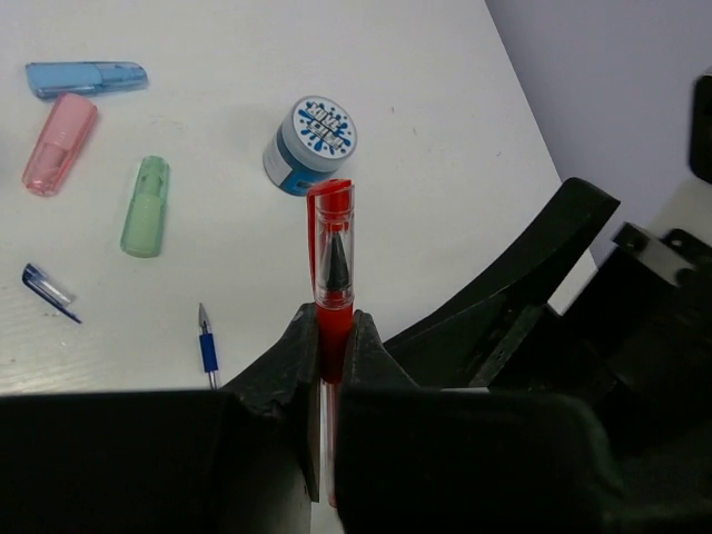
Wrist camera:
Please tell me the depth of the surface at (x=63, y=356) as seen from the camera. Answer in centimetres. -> About 29.1cm from the camera.
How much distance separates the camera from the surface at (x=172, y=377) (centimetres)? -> I'd estimate 32.1cm.
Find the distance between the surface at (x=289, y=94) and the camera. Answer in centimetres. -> It's 45.2cm away.
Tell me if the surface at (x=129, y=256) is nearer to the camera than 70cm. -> Yes
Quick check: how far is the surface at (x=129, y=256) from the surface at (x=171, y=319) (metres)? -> They're about 0.058m apart.
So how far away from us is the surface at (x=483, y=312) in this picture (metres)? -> It's roughly 0.167m from the lens.
